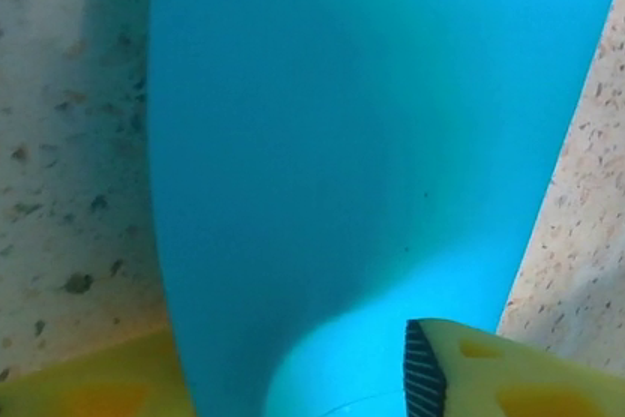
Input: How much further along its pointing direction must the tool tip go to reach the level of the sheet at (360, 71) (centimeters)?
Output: 2.2
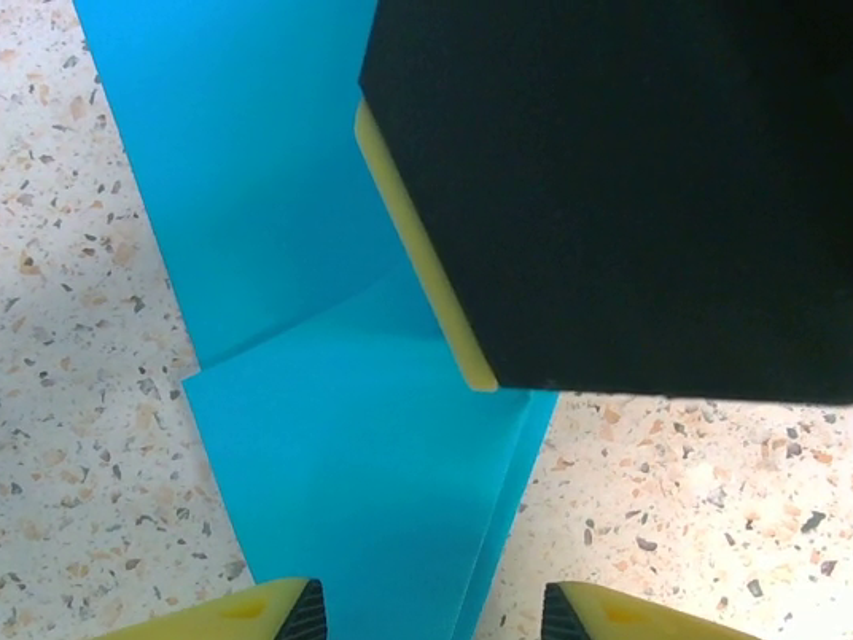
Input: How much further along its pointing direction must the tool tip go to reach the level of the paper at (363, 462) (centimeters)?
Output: 3.8
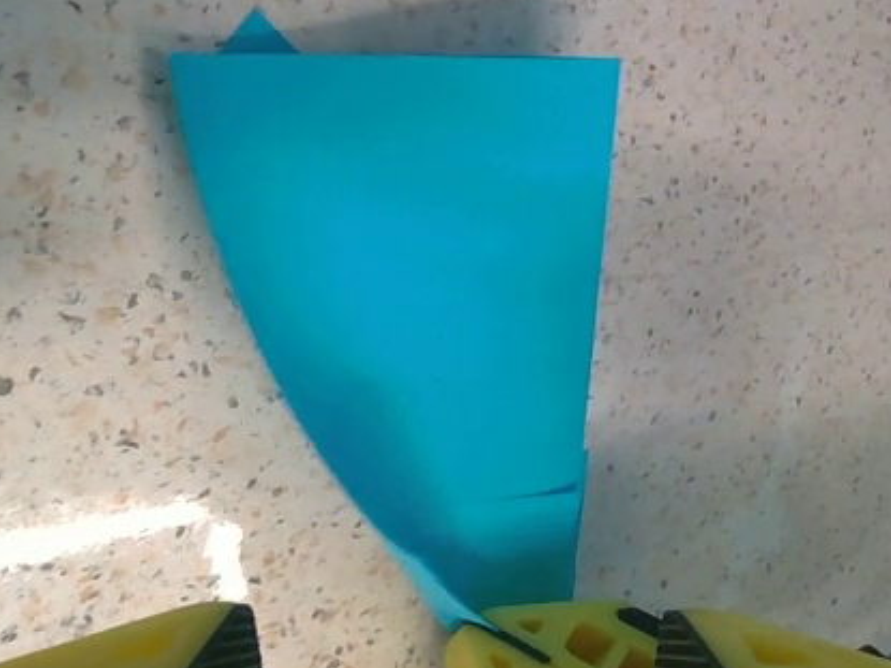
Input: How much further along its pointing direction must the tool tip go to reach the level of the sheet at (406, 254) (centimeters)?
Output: 9.6
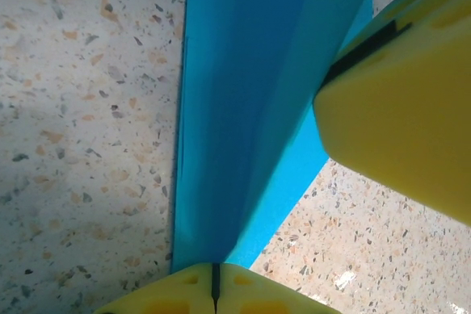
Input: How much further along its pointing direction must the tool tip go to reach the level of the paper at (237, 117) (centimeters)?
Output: 2.6
